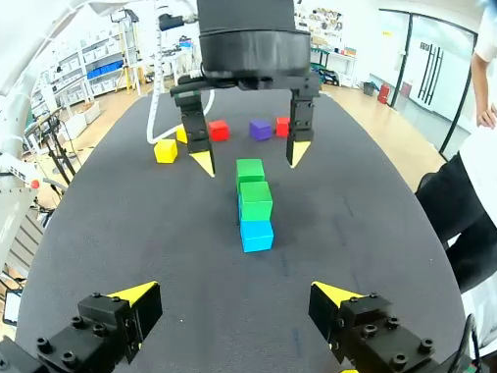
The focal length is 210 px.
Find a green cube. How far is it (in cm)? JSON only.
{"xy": [257, 202], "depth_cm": 20.1}
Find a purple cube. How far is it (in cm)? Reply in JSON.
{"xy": [261, 131], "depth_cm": 36.4}
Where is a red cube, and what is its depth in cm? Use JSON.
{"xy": [220, 131], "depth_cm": 36.3}
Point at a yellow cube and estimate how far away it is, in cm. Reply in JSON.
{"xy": [165, 150], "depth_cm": 31.7}
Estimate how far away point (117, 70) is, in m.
2.686
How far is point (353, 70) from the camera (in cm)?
307.4
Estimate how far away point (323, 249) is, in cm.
23.2
